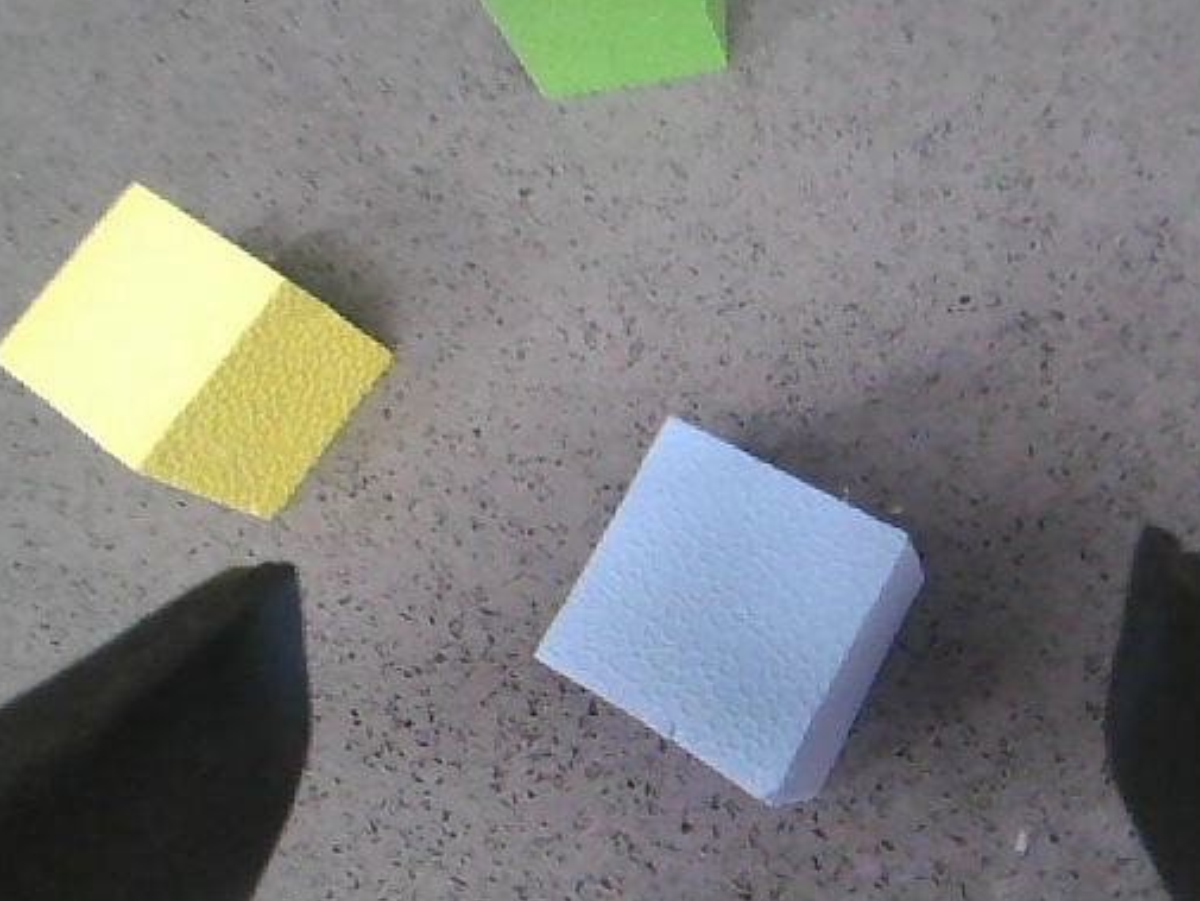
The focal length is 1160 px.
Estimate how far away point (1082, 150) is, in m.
0.322
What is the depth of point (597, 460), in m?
0.323
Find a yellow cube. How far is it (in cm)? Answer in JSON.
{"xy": [196, 362], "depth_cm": 29.3}
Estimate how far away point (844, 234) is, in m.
0.330
